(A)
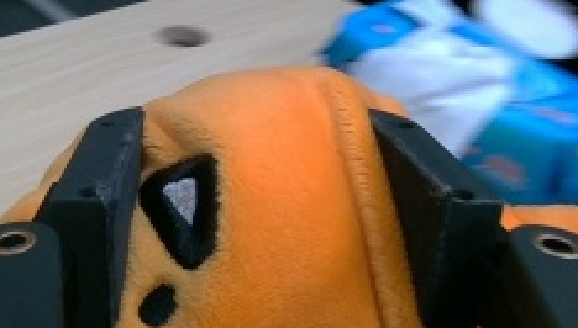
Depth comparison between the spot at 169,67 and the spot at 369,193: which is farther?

The spot at 169,67

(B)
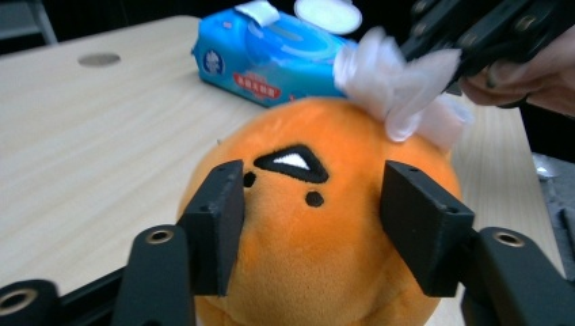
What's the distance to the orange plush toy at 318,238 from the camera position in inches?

3.5 in

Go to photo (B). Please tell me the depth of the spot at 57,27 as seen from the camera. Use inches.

63.7 in

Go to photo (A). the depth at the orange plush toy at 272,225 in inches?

3.3 in

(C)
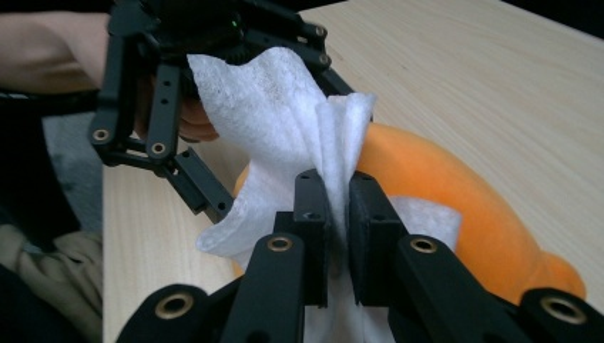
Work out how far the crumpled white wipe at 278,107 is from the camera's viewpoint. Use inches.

4.6 in

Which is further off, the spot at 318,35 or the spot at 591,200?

The spot at 591,200

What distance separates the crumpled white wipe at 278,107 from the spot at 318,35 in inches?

3.7 in

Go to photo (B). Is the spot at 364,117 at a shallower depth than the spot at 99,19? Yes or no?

Yes

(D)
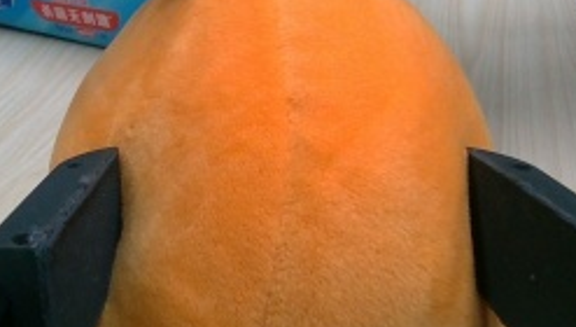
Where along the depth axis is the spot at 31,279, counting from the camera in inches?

2.4 in

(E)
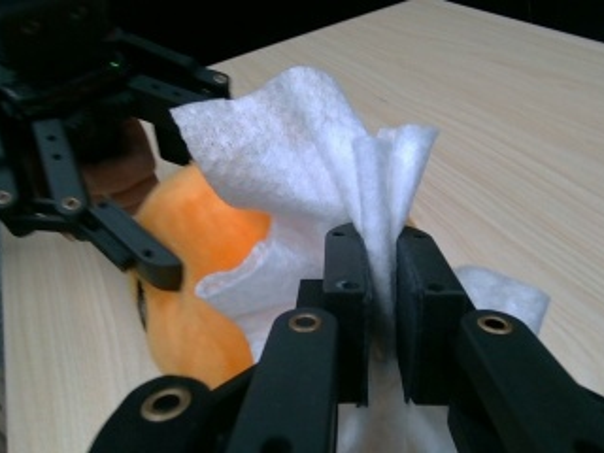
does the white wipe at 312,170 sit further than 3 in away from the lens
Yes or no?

Yes

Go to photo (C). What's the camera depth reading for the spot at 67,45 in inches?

8.1 in

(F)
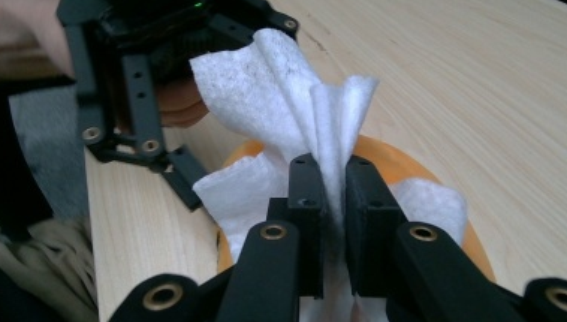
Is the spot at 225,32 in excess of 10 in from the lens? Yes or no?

No

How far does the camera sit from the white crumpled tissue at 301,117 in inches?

4.4 in

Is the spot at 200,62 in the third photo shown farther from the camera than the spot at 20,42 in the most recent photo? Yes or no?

No

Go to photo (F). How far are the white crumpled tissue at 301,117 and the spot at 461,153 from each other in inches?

8.2 in

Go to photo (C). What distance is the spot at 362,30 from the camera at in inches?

17.6 in

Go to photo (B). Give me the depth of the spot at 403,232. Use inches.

3.3 in

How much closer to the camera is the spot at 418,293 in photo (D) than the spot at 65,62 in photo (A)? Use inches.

13.9 in

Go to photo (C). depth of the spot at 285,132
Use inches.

4.5 in

